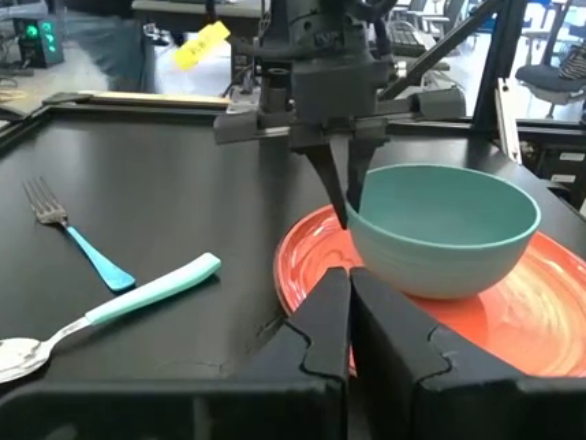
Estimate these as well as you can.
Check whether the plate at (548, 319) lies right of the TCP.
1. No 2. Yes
2
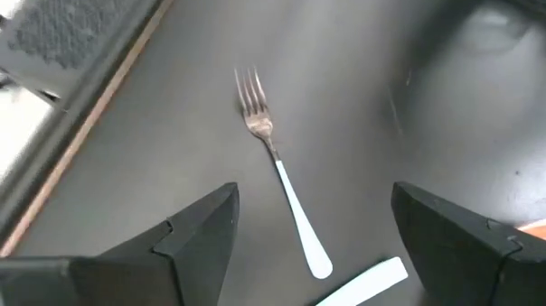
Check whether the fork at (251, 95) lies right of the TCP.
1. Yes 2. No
2
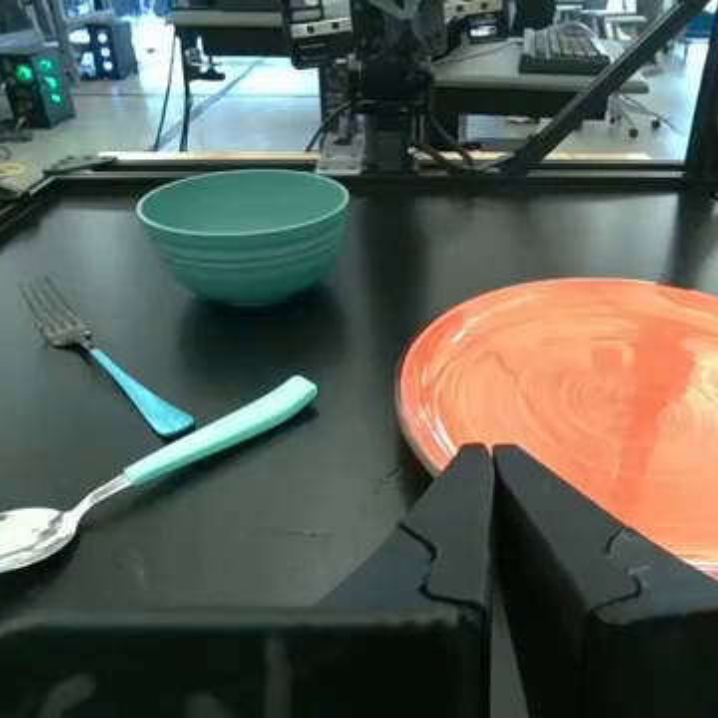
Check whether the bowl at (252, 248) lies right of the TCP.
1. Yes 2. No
2
